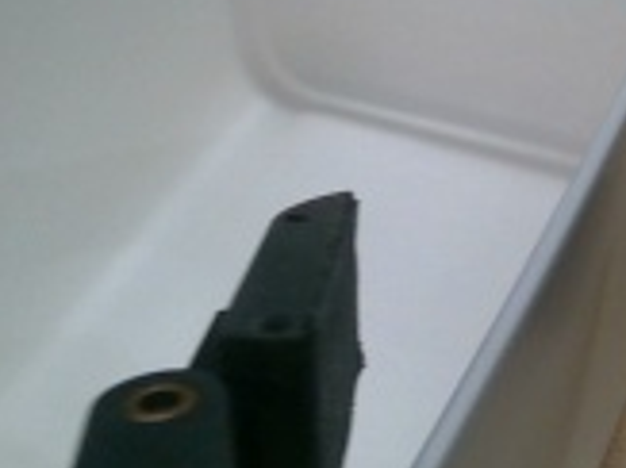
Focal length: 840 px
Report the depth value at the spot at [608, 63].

0.237m

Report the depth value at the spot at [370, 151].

0.287m

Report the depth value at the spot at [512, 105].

0.263m

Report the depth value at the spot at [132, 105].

0.274m

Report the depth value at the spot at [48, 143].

0.255m

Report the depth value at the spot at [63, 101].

0.254m

